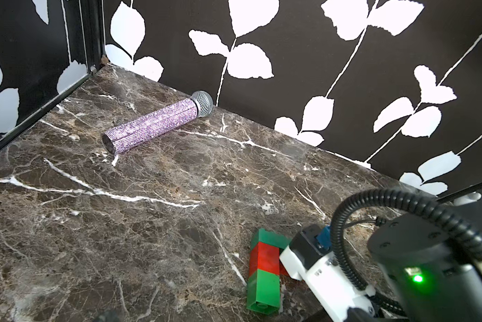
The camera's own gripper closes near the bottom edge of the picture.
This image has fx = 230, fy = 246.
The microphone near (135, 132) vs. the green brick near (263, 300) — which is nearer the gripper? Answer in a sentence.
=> The fingertips lie closer to one of the microphone near (135, 132) and the green brick near (263, 300): the green brick.
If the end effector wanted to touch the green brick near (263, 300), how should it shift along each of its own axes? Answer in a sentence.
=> The hand-frame displacement from the fingertips to the green brick near (263, 300) is 0.041 m right, 0.147 m down and 0.126 m forward.
